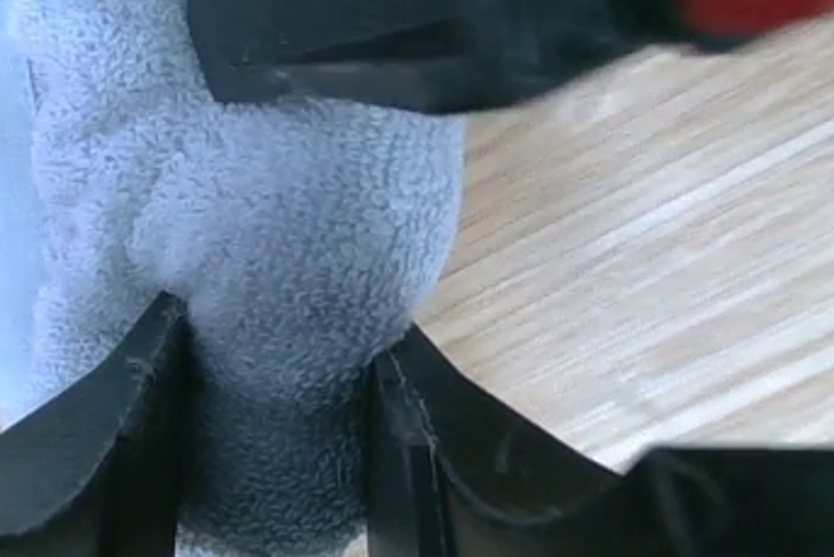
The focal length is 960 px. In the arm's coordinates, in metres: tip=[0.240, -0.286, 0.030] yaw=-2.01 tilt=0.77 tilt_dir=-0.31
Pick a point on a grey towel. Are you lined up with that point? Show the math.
Grey towel: at (297, 222)
Spot straight below the gripper: (282, 321)
Gap right in the image ≈ 0.007 m
Gap up in the image ≈ 0.020 m
Image right, in the arm's axes = (cos(yaw), sin(yaw)) = (cos(-2.01), sin(-2.01)) = (-0.425, -0.905)
Image up, in the arm's axes = (-sin(yaw), cos(yaw)) = (0.905, -0.425)
Move = gap right × image right + gap up × image up = 0.007 × (-0.425, -0.905) + 0.020 × (0.905, -0.425) = (0.015, -0.015) m
Target = tip + move = (0.240, -0.286) + (0.015, -0.015) = (0.255, -0.301) m
Length of the move = √(0.015² + (-0.015)²) = 0.021 m
Lined up (within 0.02 m)? 0.021 ≥ 0.02, so no
